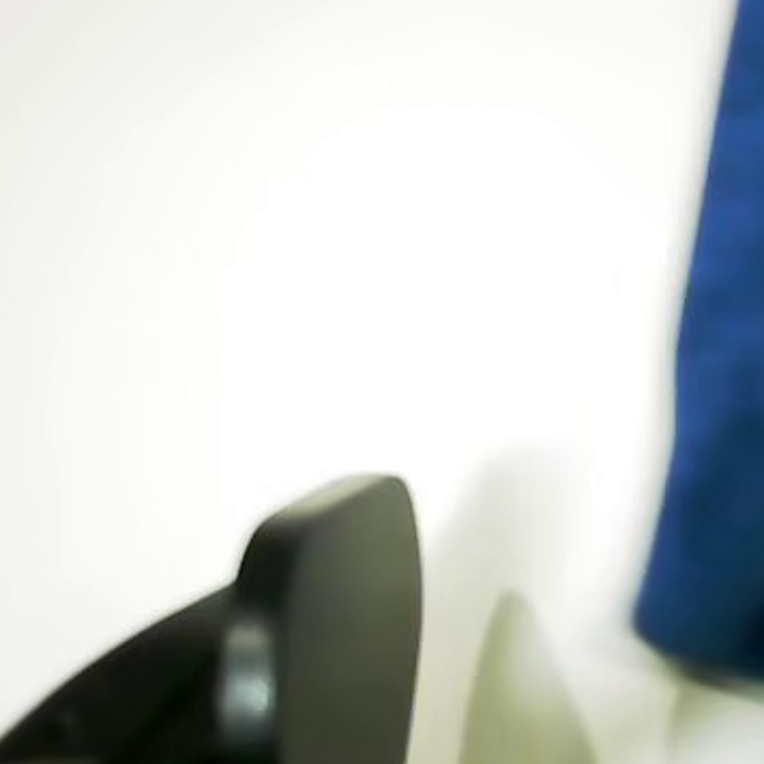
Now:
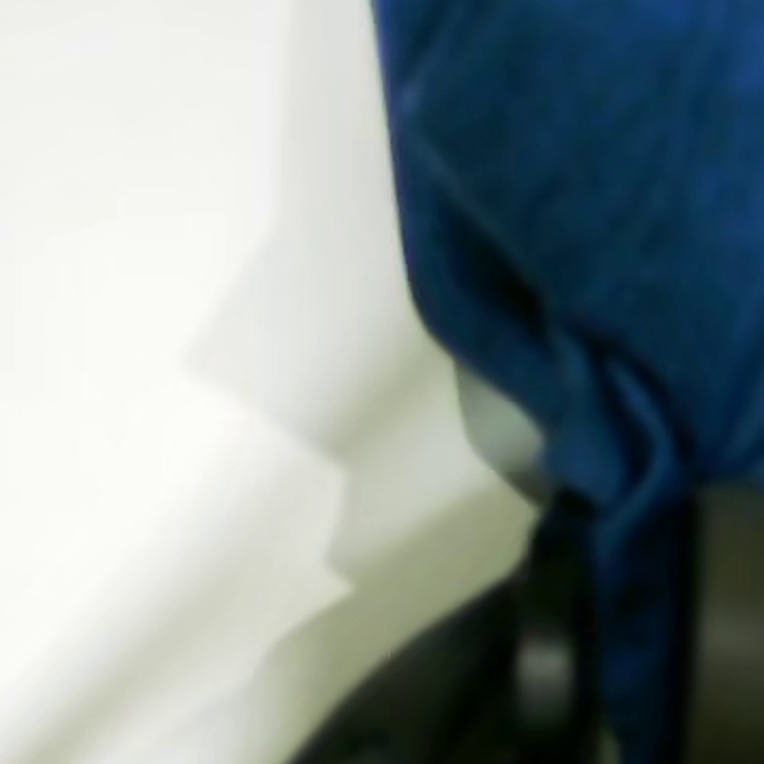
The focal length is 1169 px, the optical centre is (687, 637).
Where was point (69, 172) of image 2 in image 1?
out of view
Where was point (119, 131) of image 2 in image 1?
out of view
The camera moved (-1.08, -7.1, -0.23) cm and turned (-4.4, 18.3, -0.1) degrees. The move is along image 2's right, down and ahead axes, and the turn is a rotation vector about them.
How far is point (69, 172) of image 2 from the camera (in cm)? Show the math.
Same point in image 1: out of view, so can't triangulate
Depth ≈ 11.7 cm
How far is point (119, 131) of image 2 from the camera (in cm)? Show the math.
Same point in image 1: out of view, so can't triangulate
Depth ≈ 11.8 cm
